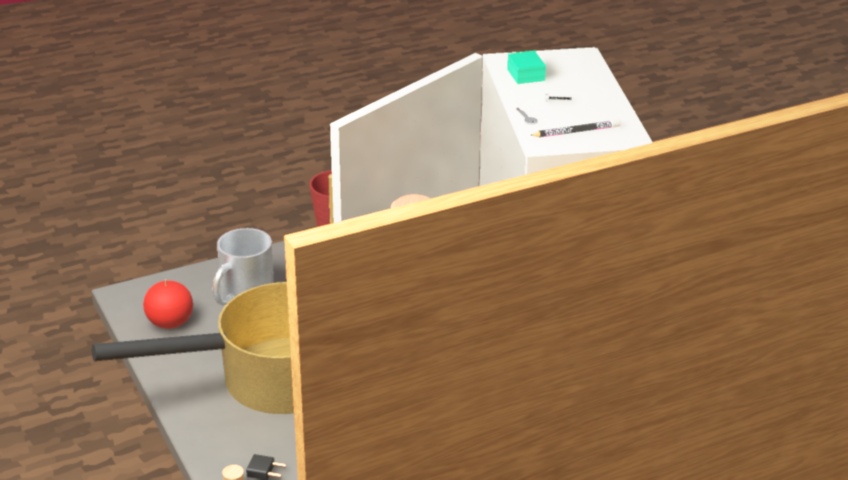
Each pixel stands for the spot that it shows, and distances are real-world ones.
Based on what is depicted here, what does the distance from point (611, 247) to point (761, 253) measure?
7.33 inches

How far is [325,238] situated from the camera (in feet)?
3.787

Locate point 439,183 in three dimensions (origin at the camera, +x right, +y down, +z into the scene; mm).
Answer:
(23, -83, 2130)

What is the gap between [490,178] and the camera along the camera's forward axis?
2204 millimetres

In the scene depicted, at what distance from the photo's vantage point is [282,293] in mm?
1991

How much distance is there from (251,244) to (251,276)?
7.2cm

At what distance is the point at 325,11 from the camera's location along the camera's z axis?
472.0cm

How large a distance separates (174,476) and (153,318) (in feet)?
2.981

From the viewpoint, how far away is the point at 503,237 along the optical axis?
123.8cm

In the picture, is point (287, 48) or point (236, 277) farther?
point (287, 48)

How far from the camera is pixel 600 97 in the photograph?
6.508ft

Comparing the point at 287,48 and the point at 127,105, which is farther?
the point at 287,48

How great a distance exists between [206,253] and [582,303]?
2.296 meters

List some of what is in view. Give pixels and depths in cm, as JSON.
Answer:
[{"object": "pencil", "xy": [577, 128], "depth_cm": 189.3}, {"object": "plug", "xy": [262, 467], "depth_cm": 178.9}]

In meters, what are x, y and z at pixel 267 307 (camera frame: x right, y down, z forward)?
(-0.216, 0.093, 1.997)

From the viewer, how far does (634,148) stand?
1280 millimetres

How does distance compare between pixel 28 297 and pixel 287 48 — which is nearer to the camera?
pixel 28 297

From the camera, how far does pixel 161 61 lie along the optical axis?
14.444 feet
